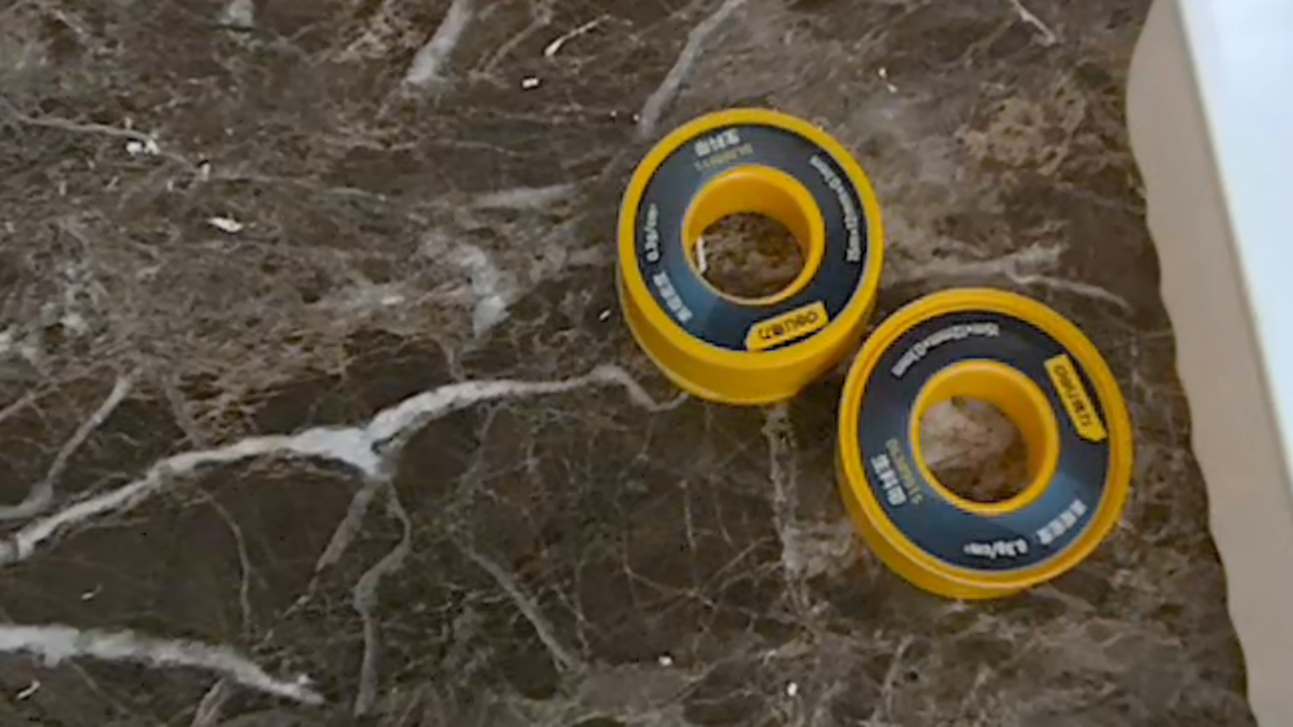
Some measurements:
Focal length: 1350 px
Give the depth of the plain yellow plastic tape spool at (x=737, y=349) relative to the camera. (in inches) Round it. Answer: ~10 inches.
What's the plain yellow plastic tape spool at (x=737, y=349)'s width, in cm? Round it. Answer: ~5 centimetres.
